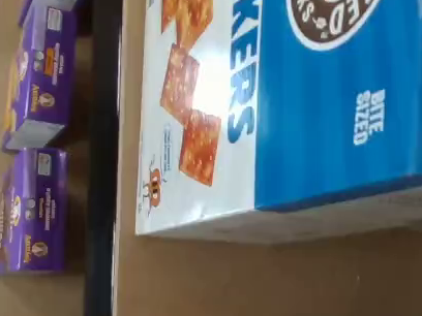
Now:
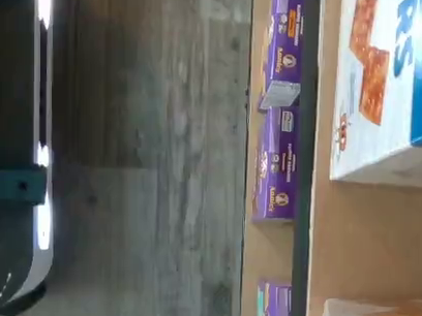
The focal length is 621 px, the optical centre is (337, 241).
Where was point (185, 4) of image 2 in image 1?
out of view
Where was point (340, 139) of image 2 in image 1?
[151, 195]
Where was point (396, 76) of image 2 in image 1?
[232, 142]
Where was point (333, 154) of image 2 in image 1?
[140, 209]
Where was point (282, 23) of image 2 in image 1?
[38, 60]
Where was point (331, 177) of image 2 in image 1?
[137, 232]
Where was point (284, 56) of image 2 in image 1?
[41, 94]
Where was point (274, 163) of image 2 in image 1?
[29, 209]
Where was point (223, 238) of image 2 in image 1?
out of view
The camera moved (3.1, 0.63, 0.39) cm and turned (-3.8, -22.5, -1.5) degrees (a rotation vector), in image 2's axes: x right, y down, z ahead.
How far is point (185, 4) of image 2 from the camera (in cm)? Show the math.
Same point in image 1: out of view, so can't triangulate
Depth ≈ 102.8 cm
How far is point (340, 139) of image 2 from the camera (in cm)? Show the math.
Same point in image 1: (151, 195)
Lens distortion: small
Corrected for the turn = (151, 195) rotated by (3.8, 22.5, 1.5) degrees = (402, 154)
Disparity in x = 402 − 340 = 62 px
Pixels from centre = 402 − 337 = 65 px
Depth = (focal length × move right − pixels from centre × move ahead) / disparity = (621 × 3.1 − 65 × 0.39) / 62 = (1925.1 − 25.35) / 62 = 1899.75 / 62 = 30.6 cm
